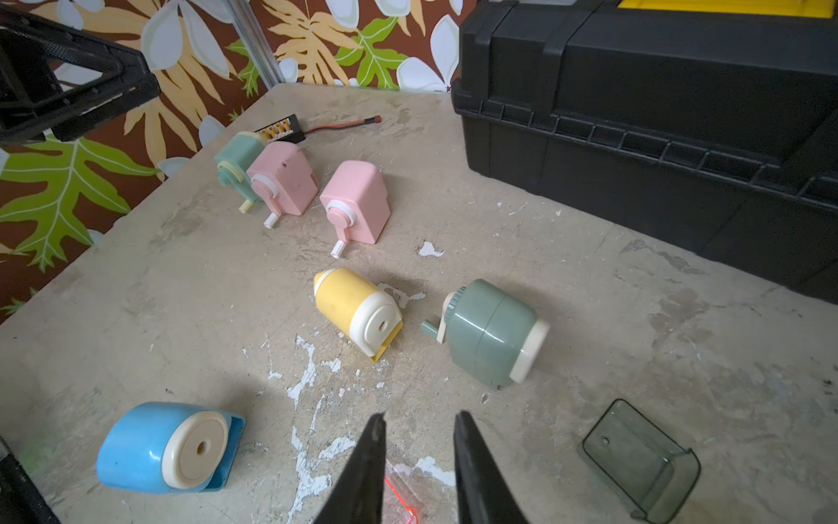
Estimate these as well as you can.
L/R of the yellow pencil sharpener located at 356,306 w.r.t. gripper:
left
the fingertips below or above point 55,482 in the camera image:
above
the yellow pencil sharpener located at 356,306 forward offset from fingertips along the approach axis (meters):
0.135
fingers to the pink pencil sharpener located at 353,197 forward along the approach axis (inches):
10.2
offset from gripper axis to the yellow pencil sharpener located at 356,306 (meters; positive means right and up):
-0.051, -0.050
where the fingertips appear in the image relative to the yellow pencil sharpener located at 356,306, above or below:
below
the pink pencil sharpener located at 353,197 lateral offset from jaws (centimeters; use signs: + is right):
-7.3
